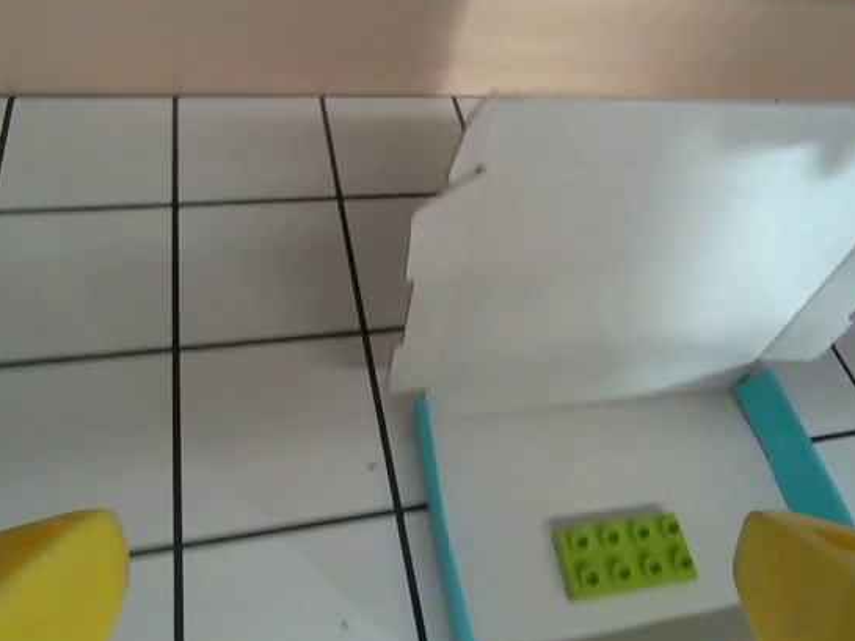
What's the horizontal offset of the teal-blue strip at (444, 538) from the tool tip in this view in cm? Answer in a sentence.
The left/right gap between the gripper fingers and the teal-blue strip at (444, 538) measures 0.9 cm to the right.

Say the depth of the teal-blue strip at (444, 538). Give it in cm. Answer in a sentence.
By my estimate, the teal-blue strip at (444, 538) is 28.3 cm from the camera.

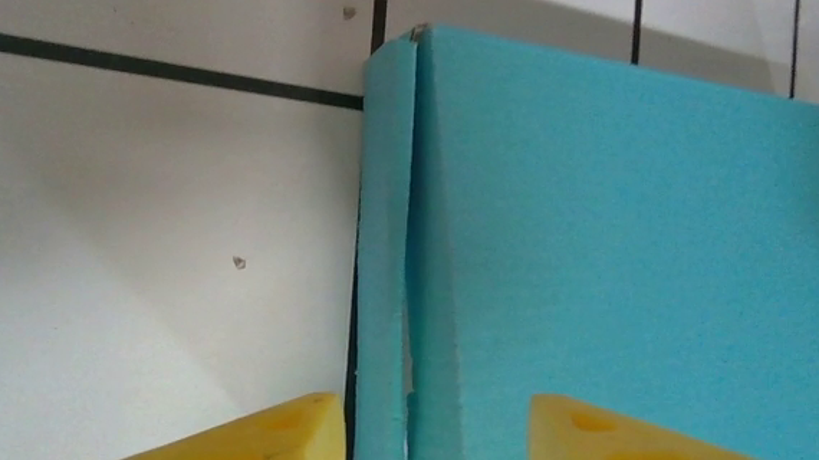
What's the horizontal offset of the teal box at (630, 282) from the tool tip in this view in cm? Answer in a sentence.
The left/right gap between the gripper fingers and the teal box at (630, 282) measures 5.1 cm to the right.

Say the depth of the teal box at (630, 282). Give it in cm. Answer in a sentence.
By my estimate, the teal box at (630, 282) is 14.8 cm from the camera.

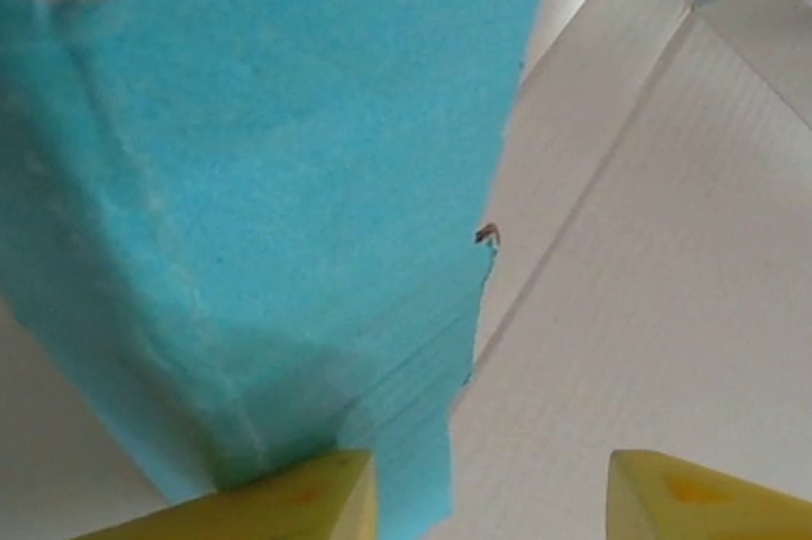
What's the horizontal offset of the paper box at (726, 312) from the tool tip in this view in cm? Answer in a sentence.
The left/right gap between the gripper fingers and the paper box at (726, 312) measures 6.5 cm to the right.

Say the depth of the paper box at (726, 312). Give it in cm. Answer in a sentence.
By my estimate, the paper box at (726, 312) is 21.7 cm from the camera.

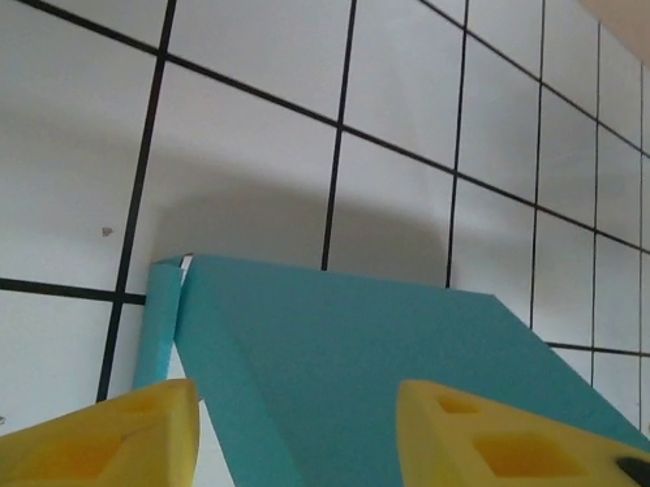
What's the horizontal offset of the paper box at (395, 370) from the tool tip in this view in cm? Answer in a sentence.
The left/right gap between the gripper fingers and the paper box at (395, 370) measures 3.6 cm to the right.

Say the depth of the paper box at (395, 370). Give it in cm. Answer in a sentence.
By my estimate, the paper box at (395, 370) is 18.2 cm from the camera.

